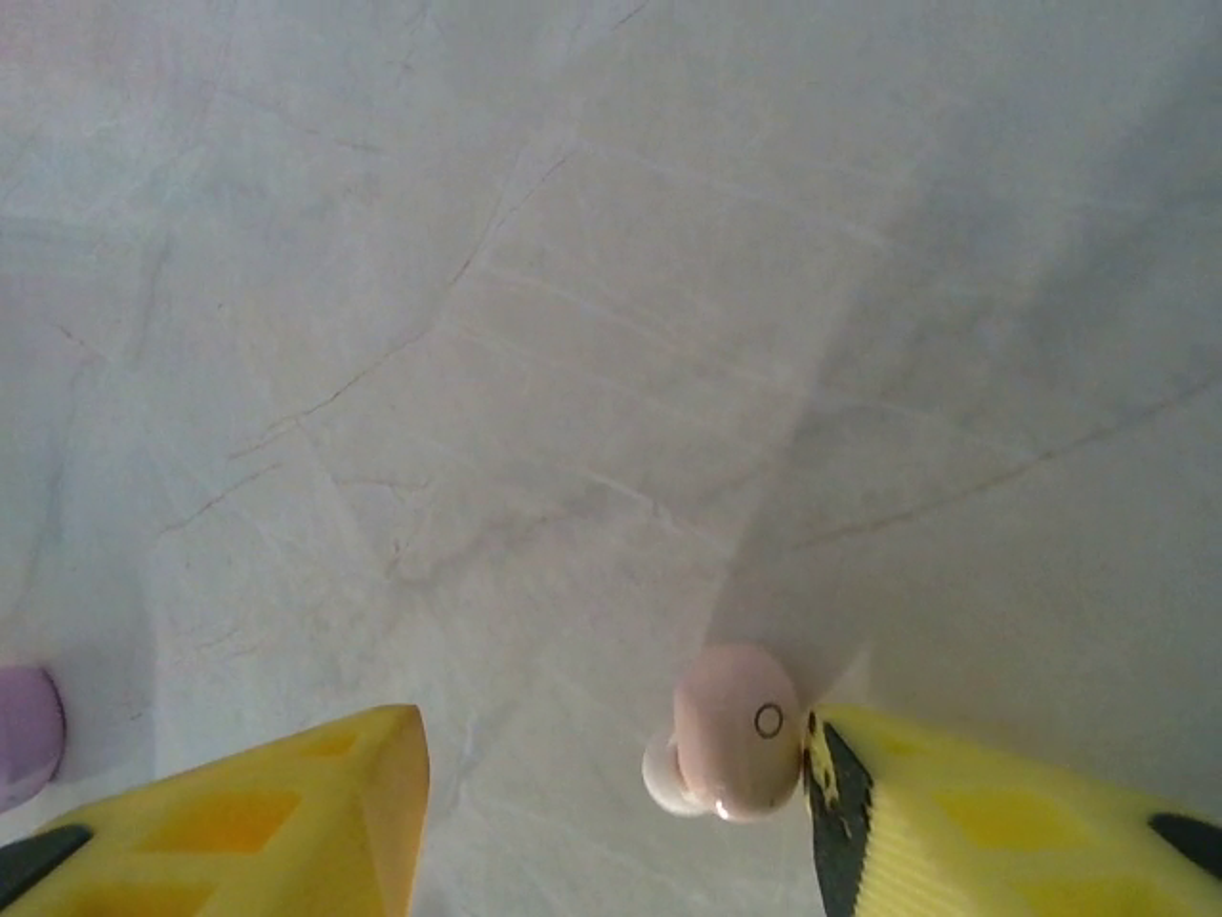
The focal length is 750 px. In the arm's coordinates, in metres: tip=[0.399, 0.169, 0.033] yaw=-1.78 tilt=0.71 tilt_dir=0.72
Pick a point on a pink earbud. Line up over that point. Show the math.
Pink earbud: at (728, 759)
Where the gripper would land: (662, 713)
Offset right in the image ~ 0.011 m
Offset up in the image ~ -0.002 m
Image right, in the arm's axes = (cos(yaw), sin(yaw)) = (cos(-1.78), sin(-1.78)) = (-0.208, -0.978)
Image up, in the arm's axes = (-sin(yaw), cos(yaw)) = (0.978, -0.208)
Move = offset right * image right + offset up * image up = 0.011 * (-0.208, -0.978) + (-0.002) * (0.978, -0.208) = (-0.004, -0.010) m
Target = tip + move = (0.399, 0.169) + (-0.004, -0.010) = (0.395, 0.159) m
Length of the move = sqrt((-0.004)**2 + (-0.010)**2) = 0.011 m
Lined up before moving (within 0.02 m)? 0.011 < 0.02, so yes
